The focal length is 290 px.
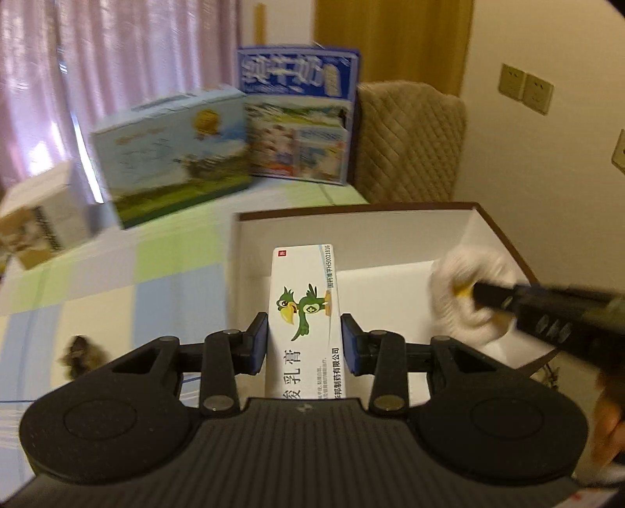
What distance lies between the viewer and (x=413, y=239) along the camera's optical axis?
0.41 meters

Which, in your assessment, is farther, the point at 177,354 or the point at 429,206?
the point at 429,206

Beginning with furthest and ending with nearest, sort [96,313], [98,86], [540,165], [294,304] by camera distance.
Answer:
1. [98,86]
2. [540,165]
3. [96,313]
4. [294,304]

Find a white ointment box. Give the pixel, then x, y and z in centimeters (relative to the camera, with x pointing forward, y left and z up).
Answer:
(305, 309), at (14.2, 0.0, -3.0)

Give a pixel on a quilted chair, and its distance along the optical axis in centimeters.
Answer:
[410, 141], 71.1 centimeters

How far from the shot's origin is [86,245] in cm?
45.1

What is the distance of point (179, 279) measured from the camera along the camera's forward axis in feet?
1.35

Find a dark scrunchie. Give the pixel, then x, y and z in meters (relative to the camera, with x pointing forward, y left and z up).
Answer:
(82, 356), at (0.265, 0.274, -0.133)

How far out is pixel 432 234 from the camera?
1.326 feet

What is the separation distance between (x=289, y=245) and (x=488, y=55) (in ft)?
2.64

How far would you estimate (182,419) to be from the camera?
0.05m

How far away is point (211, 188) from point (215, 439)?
0.54m

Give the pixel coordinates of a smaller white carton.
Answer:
(39, 223)

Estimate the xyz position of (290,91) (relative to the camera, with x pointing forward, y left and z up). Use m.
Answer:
(0.482, 0.026, 0.291)

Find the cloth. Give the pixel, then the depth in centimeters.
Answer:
[465,289], 18.2 centimeters

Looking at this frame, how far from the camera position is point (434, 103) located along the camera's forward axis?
67.3 cm

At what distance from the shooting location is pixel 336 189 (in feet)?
1.96

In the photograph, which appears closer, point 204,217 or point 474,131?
point 204,217

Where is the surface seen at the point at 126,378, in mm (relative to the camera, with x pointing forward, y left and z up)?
(61, 47, -34)

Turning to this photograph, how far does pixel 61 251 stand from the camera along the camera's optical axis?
1.395 feet

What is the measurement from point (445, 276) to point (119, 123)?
0.49 meters

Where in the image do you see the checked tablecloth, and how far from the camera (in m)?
(98, 274), 0.406 m

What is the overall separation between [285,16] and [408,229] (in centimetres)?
65.0
